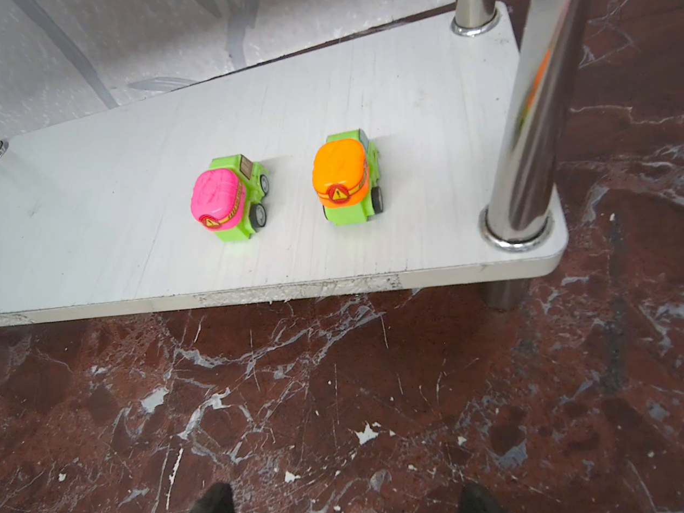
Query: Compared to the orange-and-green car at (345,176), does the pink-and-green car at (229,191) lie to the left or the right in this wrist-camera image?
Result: left
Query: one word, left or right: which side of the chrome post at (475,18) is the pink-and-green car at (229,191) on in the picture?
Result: left
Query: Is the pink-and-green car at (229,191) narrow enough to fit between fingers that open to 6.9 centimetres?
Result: yes
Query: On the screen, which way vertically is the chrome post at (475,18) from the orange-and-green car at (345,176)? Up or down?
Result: up
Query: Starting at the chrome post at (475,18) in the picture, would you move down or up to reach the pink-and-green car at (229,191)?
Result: down
